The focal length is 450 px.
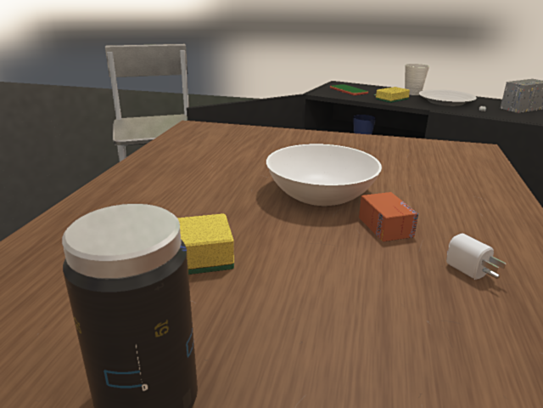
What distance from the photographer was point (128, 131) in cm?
232.4

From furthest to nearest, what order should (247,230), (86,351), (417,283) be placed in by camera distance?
(247,230) > (417,283) > (86,351)

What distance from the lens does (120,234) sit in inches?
10.18

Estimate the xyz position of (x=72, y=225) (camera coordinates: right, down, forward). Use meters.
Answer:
(-0.118, 0.013, 0.267)

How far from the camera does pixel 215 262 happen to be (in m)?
0.471

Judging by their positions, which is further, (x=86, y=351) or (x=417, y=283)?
(x=417, y=283)

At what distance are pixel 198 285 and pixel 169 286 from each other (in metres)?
0.198

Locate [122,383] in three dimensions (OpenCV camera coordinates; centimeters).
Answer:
(-9.0, 10.9, 27.2)

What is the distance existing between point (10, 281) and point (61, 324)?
9.9 centimetres

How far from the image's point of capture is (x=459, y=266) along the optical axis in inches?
18.68

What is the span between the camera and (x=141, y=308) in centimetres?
25.2

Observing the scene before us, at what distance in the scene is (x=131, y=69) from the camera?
2437 millimetres

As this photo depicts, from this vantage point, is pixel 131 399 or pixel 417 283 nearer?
pixel 131 399

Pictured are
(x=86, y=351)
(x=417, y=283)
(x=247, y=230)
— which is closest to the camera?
(x=86, y=351)

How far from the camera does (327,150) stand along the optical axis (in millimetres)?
700

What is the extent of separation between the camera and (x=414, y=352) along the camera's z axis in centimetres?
37.5

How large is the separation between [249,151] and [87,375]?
1.884 ft

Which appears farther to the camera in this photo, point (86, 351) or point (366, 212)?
point (366, 212)

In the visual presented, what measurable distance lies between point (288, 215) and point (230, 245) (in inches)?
5.77

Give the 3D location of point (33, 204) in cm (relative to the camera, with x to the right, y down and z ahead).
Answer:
(-136.5, 0.2, 258.1)

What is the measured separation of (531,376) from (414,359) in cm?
8.9

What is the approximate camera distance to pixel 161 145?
0.841 m

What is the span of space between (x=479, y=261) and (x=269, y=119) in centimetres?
118.8
